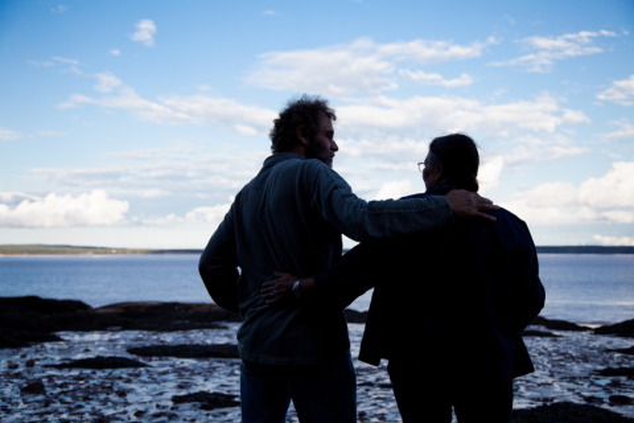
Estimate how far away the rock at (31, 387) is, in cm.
812.5
